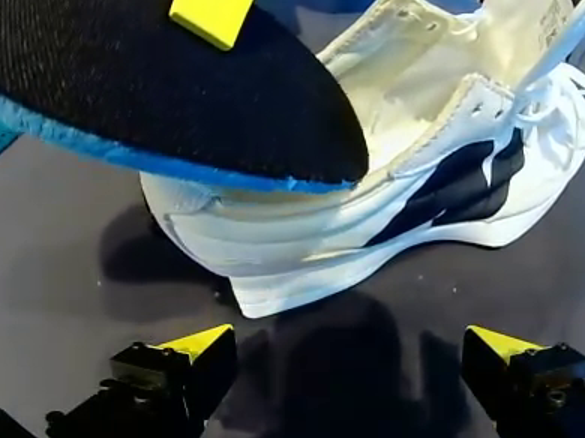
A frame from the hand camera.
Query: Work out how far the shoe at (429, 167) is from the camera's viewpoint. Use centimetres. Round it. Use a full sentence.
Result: The distance from the camera to the shoe at (429, 167) is 10 cm.
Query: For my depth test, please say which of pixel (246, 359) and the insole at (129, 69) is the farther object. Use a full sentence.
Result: In this photo, of pixel (246, 359) and the insole at (129, 69), the more distant one is pixel (246, 359).
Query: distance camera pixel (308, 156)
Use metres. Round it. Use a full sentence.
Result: In camera coordinates, pixel (308, 156) has a depth of 0.08 m.
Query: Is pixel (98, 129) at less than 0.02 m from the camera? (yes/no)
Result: No.
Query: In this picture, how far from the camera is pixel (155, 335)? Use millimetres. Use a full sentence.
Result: Along the camera's viewing axis, pixel (155, 335) is 176 mm out.
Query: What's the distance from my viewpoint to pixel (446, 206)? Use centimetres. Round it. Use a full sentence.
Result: Along the camera's viewing axis, pixel (446, 206) is 13 cm out.
